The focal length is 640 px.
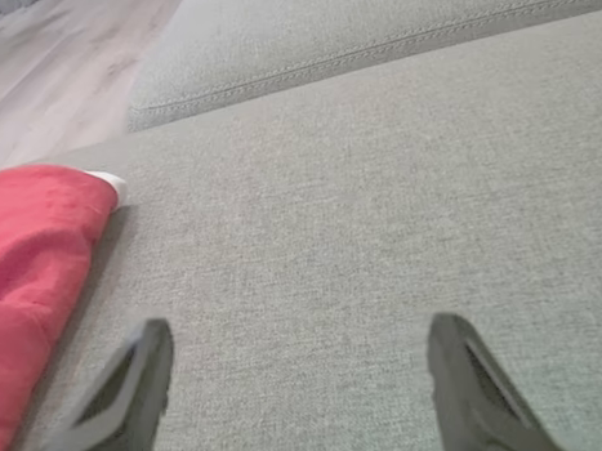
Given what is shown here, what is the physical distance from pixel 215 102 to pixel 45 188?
330 millimetres

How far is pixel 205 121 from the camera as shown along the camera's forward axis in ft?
1.297

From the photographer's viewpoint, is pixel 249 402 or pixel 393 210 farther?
pixel 393 210

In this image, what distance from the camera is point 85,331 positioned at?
0.753ft

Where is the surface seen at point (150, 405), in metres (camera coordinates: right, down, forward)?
(-0.021, 0.026, 0.088)

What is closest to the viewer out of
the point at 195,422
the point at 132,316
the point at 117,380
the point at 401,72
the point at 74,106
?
the point at 117,380

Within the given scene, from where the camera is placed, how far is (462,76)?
1.102ft

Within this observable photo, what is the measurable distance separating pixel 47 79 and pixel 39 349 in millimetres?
2206

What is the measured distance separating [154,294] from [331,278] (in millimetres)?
70

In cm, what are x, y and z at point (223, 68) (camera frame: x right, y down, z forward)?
(-7.0, -14.0, 58.6)

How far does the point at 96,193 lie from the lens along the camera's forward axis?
271mm

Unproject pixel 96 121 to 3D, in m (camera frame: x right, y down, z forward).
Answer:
(-0.539, -0.269, 1.688)

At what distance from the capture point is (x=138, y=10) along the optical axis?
266.3cm

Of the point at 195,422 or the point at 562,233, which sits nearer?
the point at 195,422

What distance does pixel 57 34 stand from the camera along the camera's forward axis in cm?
278.9

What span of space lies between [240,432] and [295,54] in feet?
1.468

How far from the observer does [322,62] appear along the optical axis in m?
0.566

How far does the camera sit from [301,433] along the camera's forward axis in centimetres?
16.9

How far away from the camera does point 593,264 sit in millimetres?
191

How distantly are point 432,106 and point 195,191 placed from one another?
0.119 m

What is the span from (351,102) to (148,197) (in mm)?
119

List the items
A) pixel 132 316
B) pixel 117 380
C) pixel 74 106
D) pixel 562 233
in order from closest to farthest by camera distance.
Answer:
pixel 117 380 → pixel 562 233 → pixel 132 316 → pixel 74 106

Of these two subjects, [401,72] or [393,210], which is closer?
[393,210]
